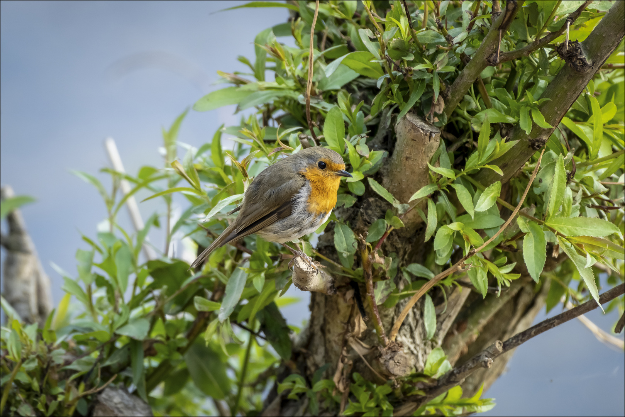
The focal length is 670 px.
Query: Let me know the length of the green leaf at [580, 267]. [cm] Number only.
Result: 5.5
Query: What is the maximum extent of the robin at [286, 200] (cm)? Number only.
Result: 13.3
